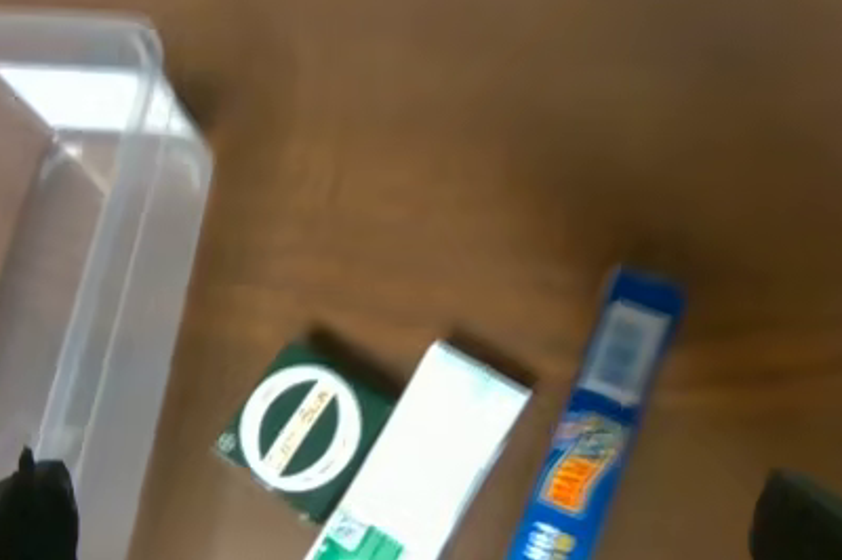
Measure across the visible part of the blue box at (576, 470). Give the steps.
Actual span: about 2.4 cm
Edges: (545, 458), (616, 485)
Span in the image = sqrt((616 - 545)^2 + (485 - 458)^2) = 76 px
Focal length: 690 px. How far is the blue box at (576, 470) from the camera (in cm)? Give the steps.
Depth = focal length * actual span / span in the image = 690 * 2.4 / 76 = 21.8 cm
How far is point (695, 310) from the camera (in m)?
0.34
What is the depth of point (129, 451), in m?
0.32
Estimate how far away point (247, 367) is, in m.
0.35
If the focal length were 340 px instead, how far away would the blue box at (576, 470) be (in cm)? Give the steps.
Depth = focal length * actual span / span in the image = 340 * 2.4 / 76 = 10.7 cm
